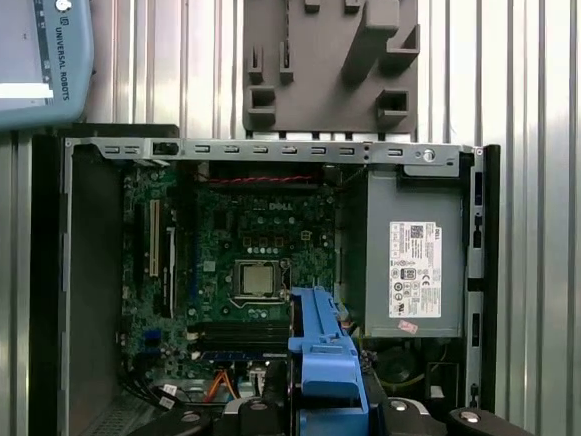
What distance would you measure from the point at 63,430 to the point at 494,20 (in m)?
0.61

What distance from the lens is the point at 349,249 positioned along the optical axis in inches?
16.17

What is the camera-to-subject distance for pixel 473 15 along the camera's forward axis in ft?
1.57

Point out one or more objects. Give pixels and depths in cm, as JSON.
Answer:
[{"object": "motherboard", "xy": [246, 248], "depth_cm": 45.4}, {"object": "blue carrier", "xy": [323, 348], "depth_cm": 14.1}, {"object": "power supply", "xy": [415, 268], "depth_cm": 31.7}]

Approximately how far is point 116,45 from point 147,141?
0.25 metres

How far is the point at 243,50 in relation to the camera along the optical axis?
1.528 feet

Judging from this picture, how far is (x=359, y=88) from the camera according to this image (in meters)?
0.47

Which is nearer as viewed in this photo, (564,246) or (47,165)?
(47,165)

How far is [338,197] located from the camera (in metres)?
0.46

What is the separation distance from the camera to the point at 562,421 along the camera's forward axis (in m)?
0.48

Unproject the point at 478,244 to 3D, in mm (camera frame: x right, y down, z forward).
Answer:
(148, 21, 308)

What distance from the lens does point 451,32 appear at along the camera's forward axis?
18.82 inches

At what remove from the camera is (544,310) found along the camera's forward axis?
18.70 inches

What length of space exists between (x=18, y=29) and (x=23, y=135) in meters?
0.12

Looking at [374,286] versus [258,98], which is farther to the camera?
[258,98]

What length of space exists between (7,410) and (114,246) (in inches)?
9.73

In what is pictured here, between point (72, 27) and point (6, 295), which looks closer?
point (72, 27)

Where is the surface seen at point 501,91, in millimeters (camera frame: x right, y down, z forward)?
(258, -155, 477)
